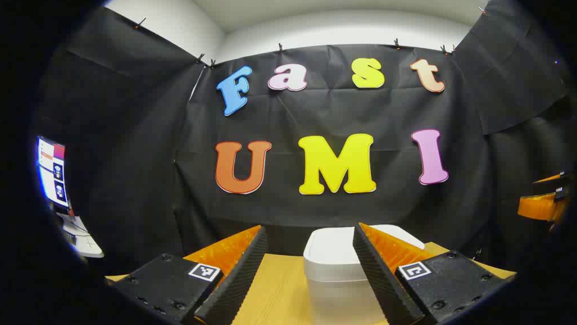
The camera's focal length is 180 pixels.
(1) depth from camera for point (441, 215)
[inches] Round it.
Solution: 23 inches or so.
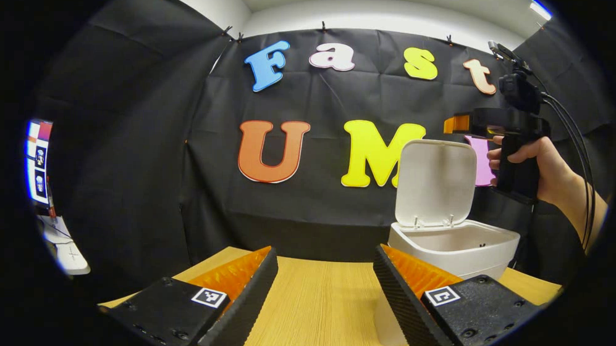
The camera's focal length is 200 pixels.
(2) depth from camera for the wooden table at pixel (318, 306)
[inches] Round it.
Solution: 15 inches or so.
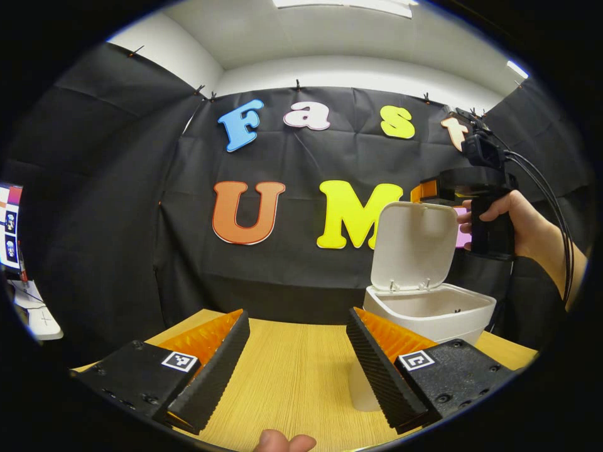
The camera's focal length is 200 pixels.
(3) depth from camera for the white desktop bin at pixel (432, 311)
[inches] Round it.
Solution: 12 inches or so.
